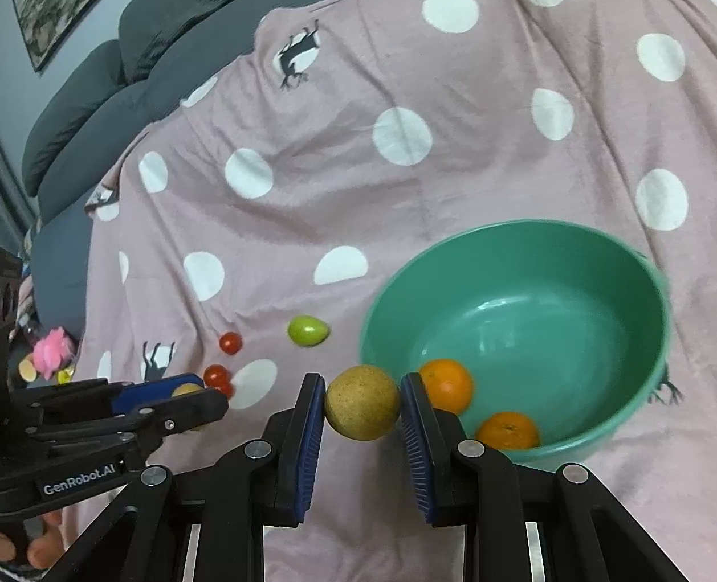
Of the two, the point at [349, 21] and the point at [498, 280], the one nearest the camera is the point at [498, 280].
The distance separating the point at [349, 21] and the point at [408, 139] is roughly 0.180 metres.
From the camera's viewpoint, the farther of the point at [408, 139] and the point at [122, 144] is the point at [122, 144].
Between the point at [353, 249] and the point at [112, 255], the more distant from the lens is the point at [112, 255].
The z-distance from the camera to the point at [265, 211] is 0.443 metres.
